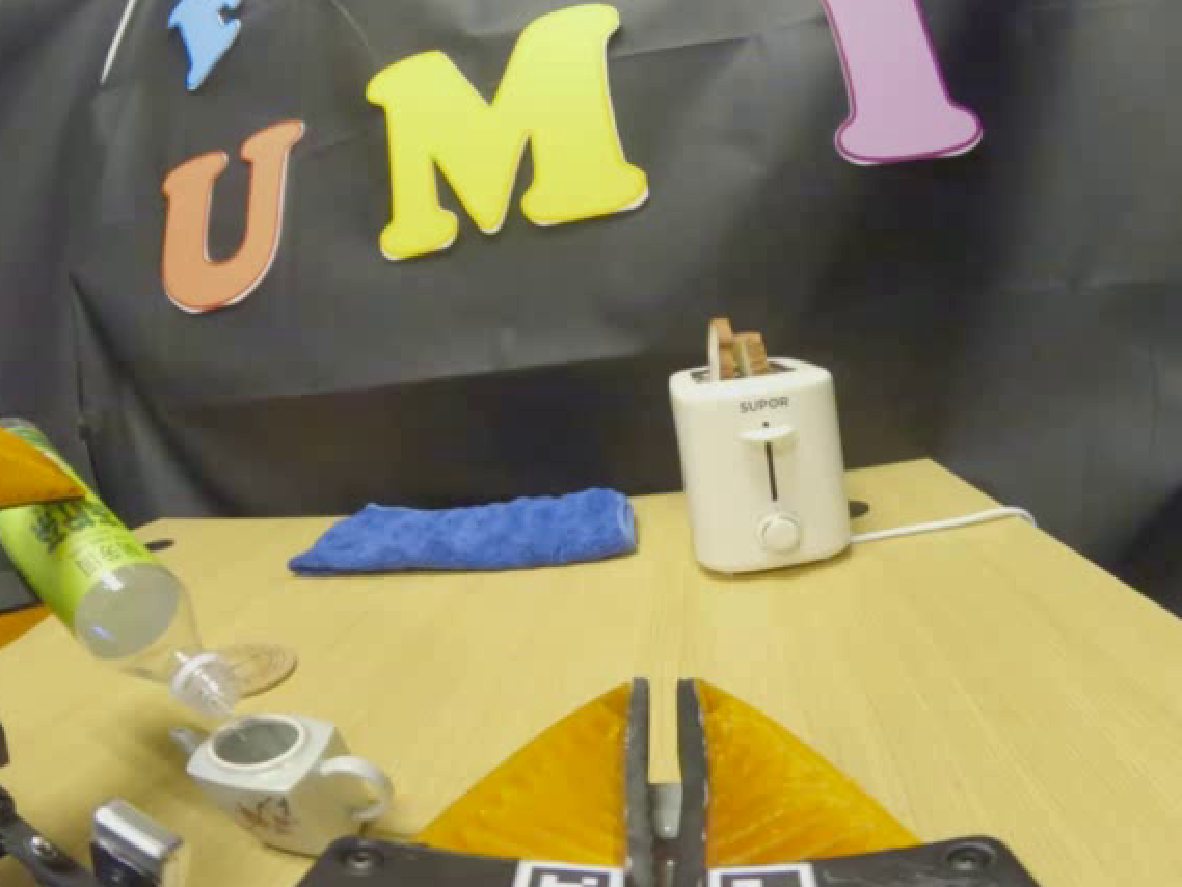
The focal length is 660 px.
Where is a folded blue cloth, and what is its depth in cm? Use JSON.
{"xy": [470, 536], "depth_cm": 60.0}
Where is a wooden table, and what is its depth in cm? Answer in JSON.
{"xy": [1041, 672], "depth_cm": 27.0}
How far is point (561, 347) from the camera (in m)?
0.73
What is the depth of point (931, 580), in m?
0.42
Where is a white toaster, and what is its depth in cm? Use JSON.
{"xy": [763, 462], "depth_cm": 47.5}
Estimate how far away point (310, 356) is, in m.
0.79
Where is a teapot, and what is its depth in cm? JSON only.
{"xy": [281, 775], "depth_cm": 16.8}
